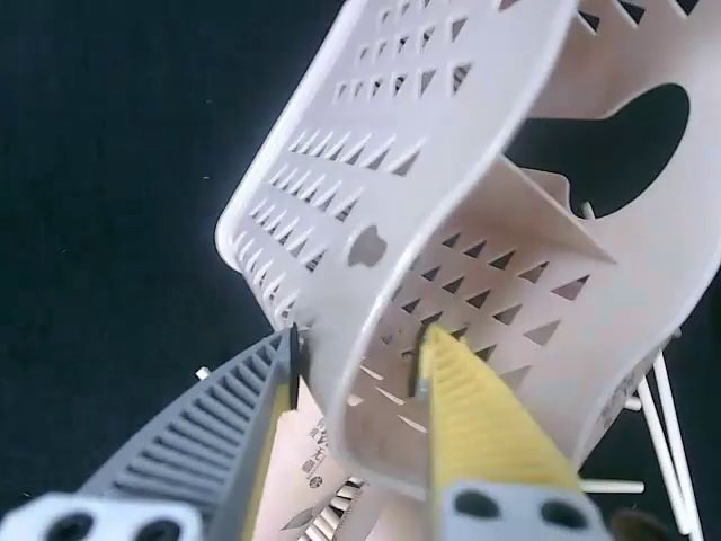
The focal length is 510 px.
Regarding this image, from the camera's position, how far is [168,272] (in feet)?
0.877

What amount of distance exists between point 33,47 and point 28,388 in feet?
0.576

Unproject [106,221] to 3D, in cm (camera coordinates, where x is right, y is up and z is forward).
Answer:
(-12.4, 2.2, 26.5)

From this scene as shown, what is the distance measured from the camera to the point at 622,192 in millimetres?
269

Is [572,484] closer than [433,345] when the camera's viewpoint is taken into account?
Yes

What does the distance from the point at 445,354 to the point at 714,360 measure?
0.782ft

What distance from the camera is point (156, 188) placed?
264 mm

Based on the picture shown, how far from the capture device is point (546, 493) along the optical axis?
0.078 meters

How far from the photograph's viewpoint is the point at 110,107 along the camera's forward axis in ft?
0.855

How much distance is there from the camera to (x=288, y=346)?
4.77 inches

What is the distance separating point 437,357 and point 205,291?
0.582 ft

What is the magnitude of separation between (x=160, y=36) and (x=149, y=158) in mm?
61

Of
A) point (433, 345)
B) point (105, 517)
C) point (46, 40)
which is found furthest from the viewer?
point (46, 40)

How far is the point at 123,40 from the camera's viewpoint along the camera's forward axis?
0.258 metres

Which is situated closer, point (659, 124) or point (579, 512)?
point (579, 512)

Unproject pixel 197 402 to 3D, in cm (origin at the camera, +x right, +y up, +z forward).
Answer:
(-2.9, -2.7, 10.0)

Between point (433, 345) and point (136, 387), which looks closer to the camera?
point (433, 345)

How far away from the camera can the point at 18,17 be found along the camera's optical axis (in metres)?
0.257

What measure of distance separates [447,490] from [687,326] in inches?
10.17

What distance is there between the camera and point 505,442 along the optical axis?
0.300ft

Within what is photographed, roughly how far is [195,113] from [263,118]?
3.4 centimetres

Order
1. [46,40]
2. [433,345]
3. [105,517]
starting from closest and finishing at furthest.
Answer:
1. [105,517]
2. [433,345]
3. [46,40]

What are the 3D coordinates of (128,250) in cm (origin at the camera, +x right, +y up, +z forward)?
(-11.3, 0.7, 26.6)
